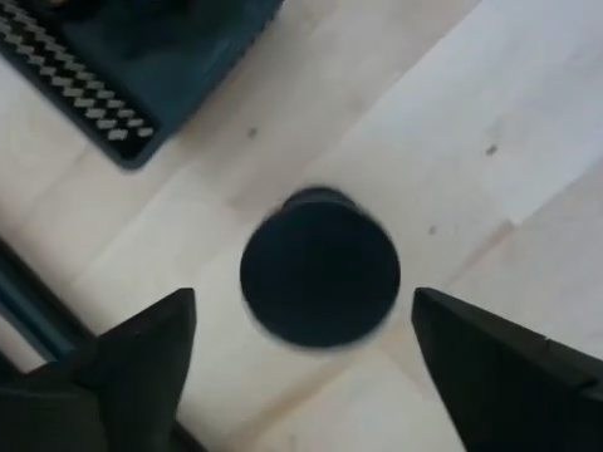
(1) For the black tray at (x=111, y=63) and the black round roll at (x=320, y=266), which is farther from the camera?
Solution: Probably the black tray.
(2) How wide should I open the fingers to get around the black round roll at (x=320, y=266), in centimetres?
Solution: That'd be about 4.1 centimetres.
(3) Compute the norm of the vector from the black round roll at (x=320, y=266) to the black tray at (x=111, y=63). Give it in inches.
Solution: Looks like 6.5 inches.
